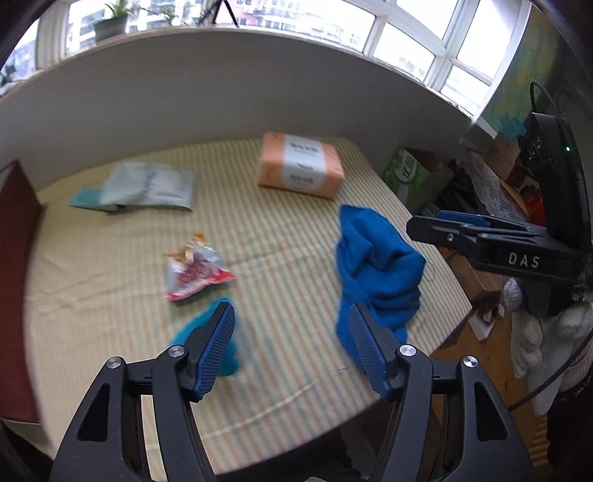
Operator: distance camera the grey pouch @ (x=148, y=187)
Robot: Roughly 22.0 centimetres from the viewpoint.
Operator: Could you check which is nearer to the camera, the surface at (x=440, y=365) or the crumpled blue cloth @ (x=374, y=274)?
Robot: The surface at (x=440, y=365), I think.
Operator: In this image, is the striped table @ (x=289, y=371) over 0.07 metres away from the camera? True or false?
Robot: True
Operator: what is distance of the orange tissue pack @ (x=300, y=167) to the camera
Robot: Depth: 26.3 centimetres.
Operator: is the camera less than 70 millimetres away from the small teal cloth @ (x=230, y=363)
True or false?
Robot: False
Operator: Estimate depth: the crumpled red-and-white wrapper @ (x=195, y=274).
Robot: About 18.7 centimetres.
